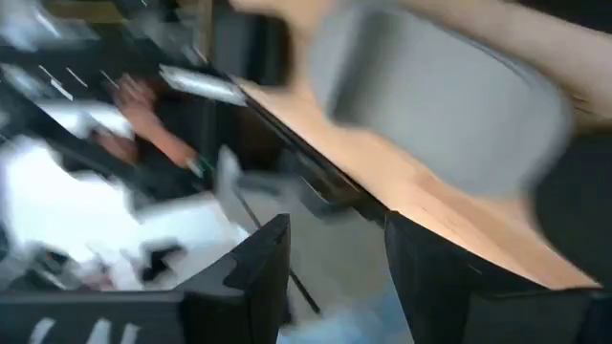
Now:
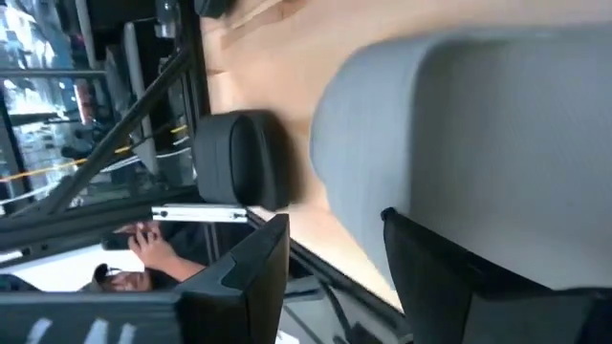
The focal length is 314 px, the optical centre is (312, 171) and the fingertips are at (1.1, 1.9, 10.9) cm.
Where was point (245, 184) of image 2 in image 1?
[251, 65]
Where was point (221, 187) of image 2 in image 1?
[231, 64]
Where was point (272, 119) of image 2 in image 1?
[281, 24]
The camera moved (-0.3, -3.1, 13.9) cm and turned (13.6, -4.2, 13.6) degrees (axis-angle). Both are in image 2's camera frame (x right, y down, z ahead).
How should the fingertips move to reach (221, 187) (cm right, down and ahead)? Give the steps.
In image 1: (231, 64)
Lens distortion: small
Without the rotation = (231, 64) rotated by (-13.6, 4.2, -13.6) degrees = (245, 161)
Disparity in y = 161 - 187 = -26 px
Pixels from centre = 161 - 171 = -10 px
Depth = (focal length * move down - pixels from centre * move ahead) / disparity = (314 * (-3.1) - (-10) * 13.9) / (-26) = (-973.4 - (-139)) / (-26) = -834.4 / (-26) = 32.1 cm
Right of the camera = (x - centre x) * depth / focal length = (221 - 312) * 32.1 / 314 = -9.3 cm
Down from the camera = (y - centre y) * depth / focal length = (187 - 171) * 32.1 / 314 = 1.6 cm
Offset = (right, down, depth) - fingertips = (-9.3, 1.6, 32.1) - (1.1, 1.9, 10.9) = (-10.4, -0.3, 21.2) cm
Between the fingers? no
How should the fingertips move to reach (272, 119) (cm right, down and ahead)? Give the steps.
In image 1: (281, 24)
Lens distortion: small, but the shift is too small to rely on once the turn is undone
Depth by eye ≈ 30.7 cm
Right of the camera = (x - centre x) * depth / focal length = (272 - 312) * 30.7 / 314 = -3.9 cm
Down from the camera = (y - centre y) * depth / focal length = (119 - 171) * 30.7 / 314 = -5.1 cm
Offset = (right, down, depth) - fingertips = (-3.9, -5.1, 30.7) - (1.1, 1.9, 10.9) = (-5.0, -7.0, 19.8) cm
Between the fingers? no
